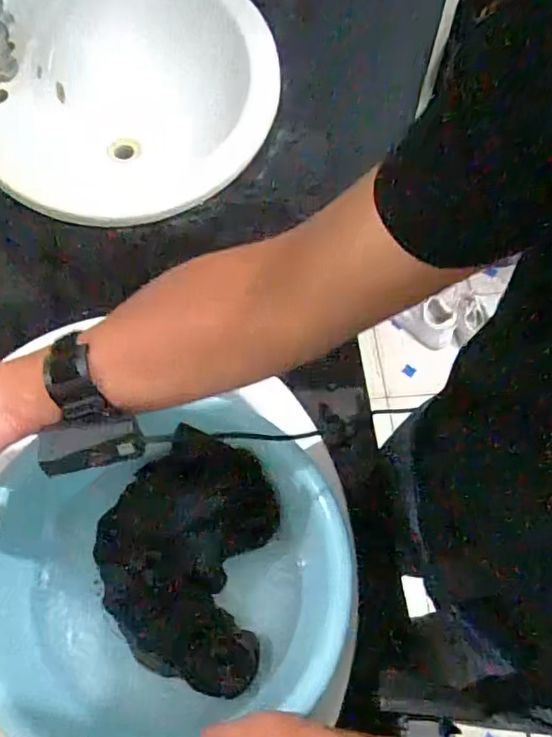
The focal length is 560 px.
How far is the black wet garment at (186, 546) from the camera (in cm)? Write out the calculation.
Edges: (188, 427), (188, 686)
Physical size ≈ 25.9 cm
Size in the image = 686 − 427 = 259 px
Depth = focal length × physical size / size in the image = 560 × 25.9 / 259 = 56.0 cm
